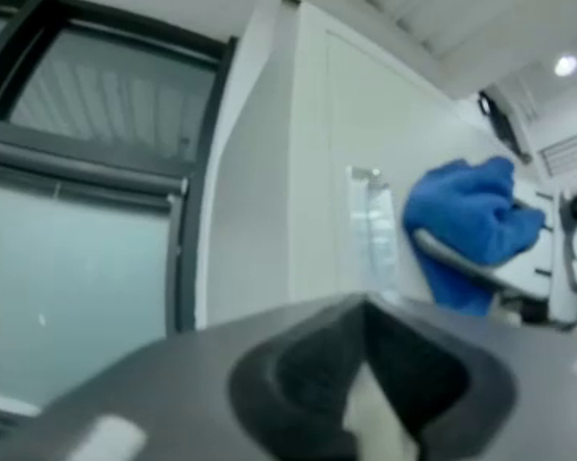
Checking: how far is the spot at pixel (x=351, y=259) from my camera right now?
Approximately 5.7 inches.
whats closer to the camera the cloth at (x=473, y=224) or the spot at pixel (x=381, y=83)
The cloth at (x=473, y=224).
Is the spot at pixel (x=427, y=322) nearer than 5.2 inches to the camera or not?
Yes.
